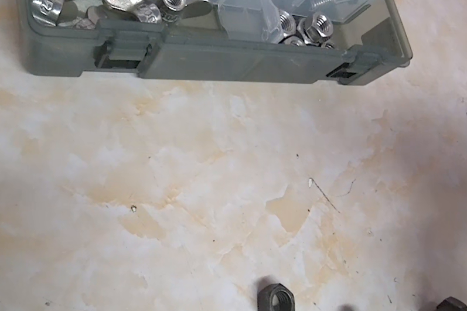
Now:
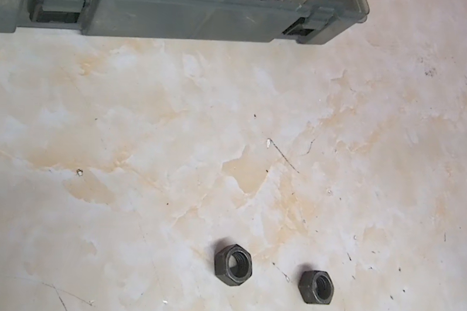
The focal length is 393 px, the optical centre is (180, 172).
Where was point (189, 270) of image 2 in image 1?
[233, 307]
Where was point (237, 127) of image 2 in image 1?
[280, 166]
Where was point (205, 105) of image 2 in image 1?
[251, 144]
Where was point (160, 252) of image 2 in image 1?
[206, 288]
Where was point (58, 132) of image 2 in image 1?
[115, 169]
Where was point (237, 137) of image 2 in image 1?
[280, 176]
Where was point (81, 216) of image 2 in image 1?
[134, 251]
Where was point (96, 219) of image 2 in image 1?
[148, 254]
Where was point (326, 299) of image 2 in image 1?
out of view
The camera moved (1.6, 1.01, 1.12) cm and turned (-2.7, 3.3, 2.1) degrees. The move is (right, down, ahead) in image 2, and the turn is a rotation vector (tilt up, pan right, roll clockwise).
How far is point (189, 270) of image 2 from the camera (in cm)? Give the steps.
Match in image 1: (233, 307)
Lens distortion: small, but non-square pixels can throw off triangulation
Depth by eye ≈ 23.4 cm
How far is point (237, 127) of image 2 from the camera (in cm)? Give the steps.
Match in image 1: (280, 166)
Lens distortion: small
Corrected for the turn = (280, 166) rotated by (2.7, -3.3, -2.1) degrees = (256, 144)
Shift in x = 256 - 237 = 19 px
Pixels from centre = 256 - 180 = 76 px
Depth = (focal length * move right - pixels from centre * move ahead) / shift = (393 * 1.6 - 76 * 1.12) / 19 = (628.8 - 85.12) / 19 = 543.68 / 19 = 28.6 cm
